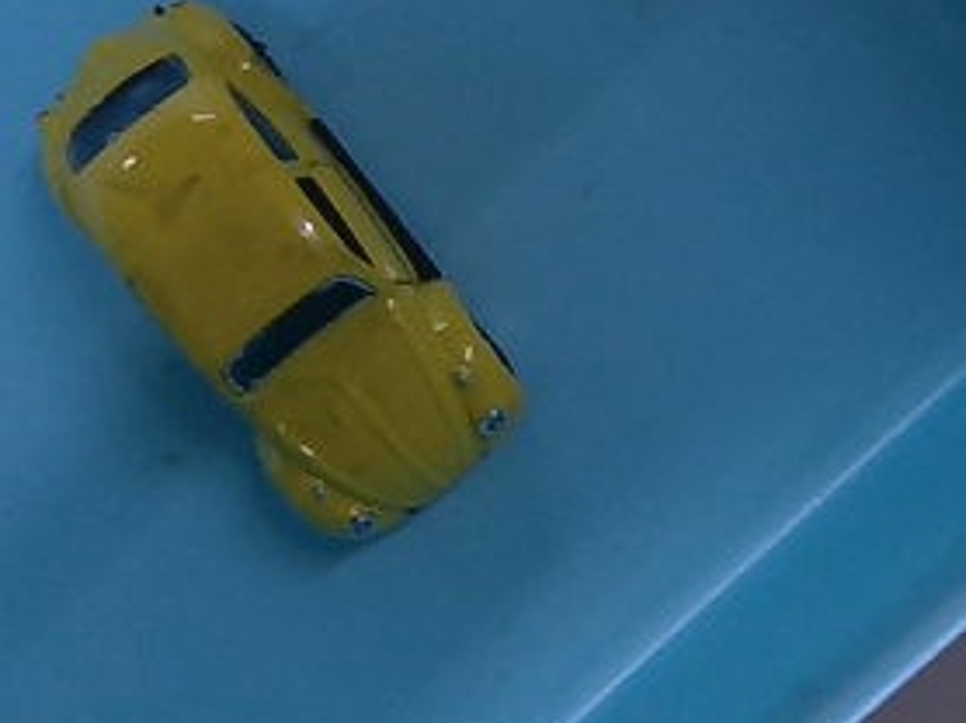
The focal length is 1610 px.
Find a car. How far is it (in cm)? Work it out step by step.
Pixel: (231, 206)
Edges: (102, 42), (442, 491)
Size in pixels = √((442 − 102)² + (491 − 42)²) = 563 px
True size ≈ 10.6 cm
Distance = focal length × true size ÷ size in pixels = 1610 × 10.6 ÷ 563 = 30.3 cm
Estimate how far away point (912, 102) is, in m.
0.31
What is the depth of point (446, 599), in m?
0.32
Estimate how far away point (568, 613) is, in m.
0.32
